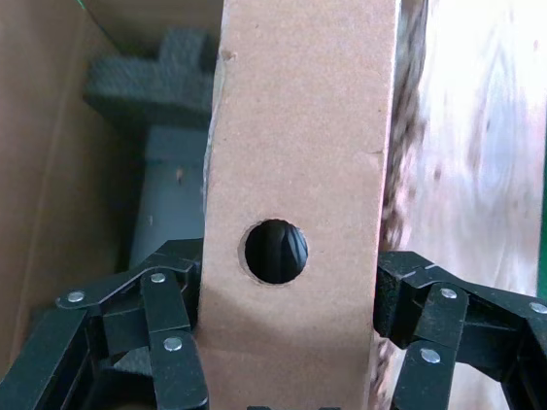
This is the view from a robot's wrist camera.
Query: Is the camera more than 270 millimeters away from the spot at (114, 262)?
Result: Yes.
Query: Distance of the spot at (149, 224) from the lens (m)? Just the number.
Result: 0.474
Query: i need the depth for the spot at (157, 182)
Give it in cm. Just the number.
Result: 47.7
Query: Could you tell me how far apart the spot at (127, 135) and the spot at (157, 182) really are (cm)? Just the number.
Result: 7.6
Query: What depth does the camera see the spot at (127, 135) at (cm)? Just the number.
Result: 50.1
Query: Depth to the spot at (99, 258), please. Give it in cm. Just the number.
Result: 47.4
